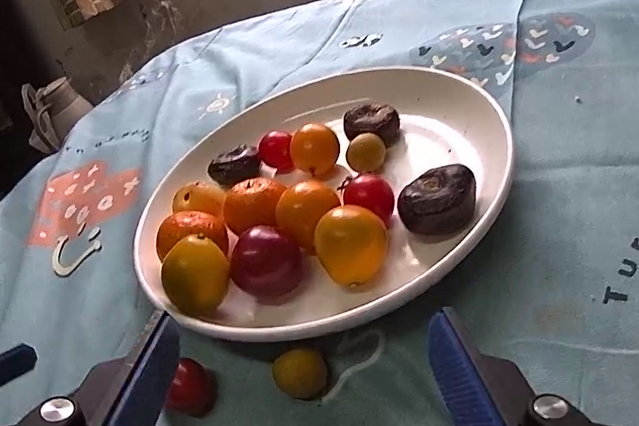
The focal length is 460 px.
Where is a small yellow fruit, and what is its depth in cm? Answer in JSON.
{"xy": [300, 372], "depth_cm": 20.2}
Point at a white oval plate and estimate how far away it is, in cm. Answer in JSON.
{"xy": [486, 131], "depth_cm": 27.5}
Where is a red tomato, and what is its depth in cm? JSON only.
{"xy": [194, 385], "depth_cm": 21.5}
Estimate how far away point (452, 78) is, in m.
0.314
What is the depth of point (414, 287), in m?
0.192
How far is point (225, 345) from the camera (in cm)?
25.1
